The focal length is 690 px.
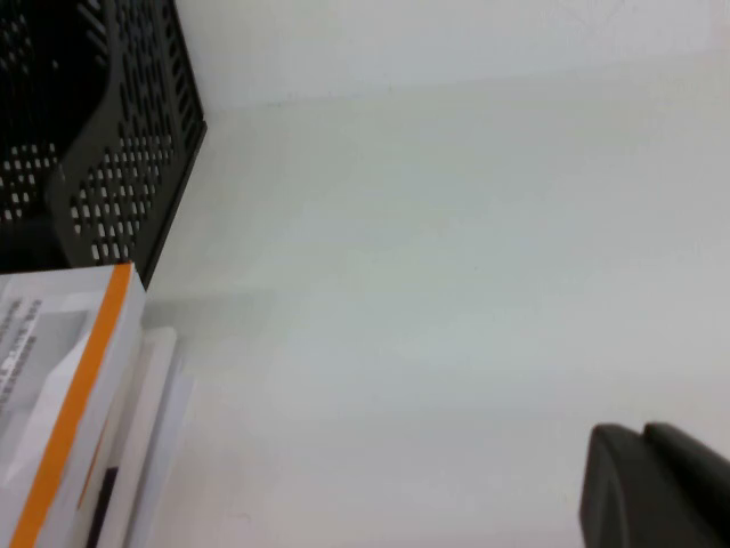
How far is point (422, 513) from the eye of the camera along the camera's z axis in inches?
10.97

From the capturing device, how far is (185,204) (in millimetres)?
481

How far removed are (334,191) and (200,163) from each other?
118mm

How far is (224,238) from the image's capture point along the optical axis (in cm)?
44.6

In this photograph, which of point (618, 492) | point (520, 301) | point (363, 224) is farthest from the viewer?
point (363, 224)

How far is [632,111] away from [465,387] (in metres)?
0.30

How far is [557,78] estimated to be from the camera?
22.60 inches

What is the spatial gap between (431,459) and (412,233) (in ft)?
0.56

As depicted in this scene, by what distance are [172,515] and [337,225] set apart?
216mm

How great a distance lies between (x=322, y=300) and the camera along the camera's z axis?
1.271ft

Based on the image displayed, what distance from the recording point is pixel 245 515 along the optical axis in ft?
0.94

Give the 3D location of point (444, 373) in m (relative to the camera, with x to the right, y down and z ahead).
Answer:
(0.040, 0.041, 0.336)

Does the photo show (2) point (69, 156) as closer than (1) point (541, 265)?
Yes

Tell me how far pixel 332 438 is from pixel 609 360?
138 millimetres

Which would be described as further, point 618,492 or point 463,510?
point 463,510

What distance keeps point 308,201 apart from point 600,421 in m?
0.25

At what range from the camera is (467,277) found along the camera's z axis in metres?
0.39

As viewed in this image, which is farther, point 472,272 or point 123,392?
point 472,272

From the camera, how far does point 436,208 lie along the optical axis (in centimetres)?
44.9

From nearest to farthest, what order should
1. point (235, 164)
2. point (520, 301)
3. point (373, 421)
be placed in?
point (373, 421) → point (520, 301) → point (235, 164)

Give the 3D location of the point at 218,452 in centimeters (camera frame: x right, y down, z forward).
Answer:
(-6.5, 7.3, 31.1)

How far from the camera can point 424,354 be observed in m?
0.35

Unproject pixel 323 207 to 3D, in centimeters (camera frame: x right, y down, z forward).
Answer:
(-2.6, -5.5, 46.3)
